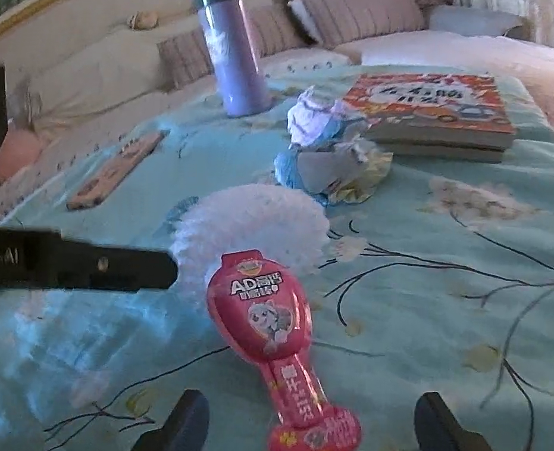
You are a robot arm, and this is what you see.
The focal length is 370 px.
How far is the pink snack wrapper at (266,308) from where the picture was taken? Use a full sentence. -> The z-distance from the camera to the pink snack wrapper at (266,308) is 15.3cm.
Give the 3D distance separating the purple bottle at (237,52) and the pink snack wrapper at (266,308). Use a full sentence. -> A string stretched from the purple bottle at (237,52) to the pink snack wrapper at (266,308) would measure 38.3cm.
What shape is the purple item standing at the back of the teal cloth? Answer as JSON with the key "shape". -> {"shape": "cylinder"}
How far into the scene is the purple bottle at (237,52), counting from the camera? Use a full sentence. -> Relative to the camera, the purple bottle at (237,52) sits at a depth of 43.2cm.
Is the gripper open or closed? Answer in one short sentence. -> The gripper is open.
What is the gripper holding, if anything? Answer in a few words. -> Nothing
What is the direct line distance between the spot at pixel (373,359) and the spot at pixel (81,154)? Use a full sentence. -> As the crow flies, the spot at pixel (373,359) to the spot at pixel (81,154) is 143.6cm.
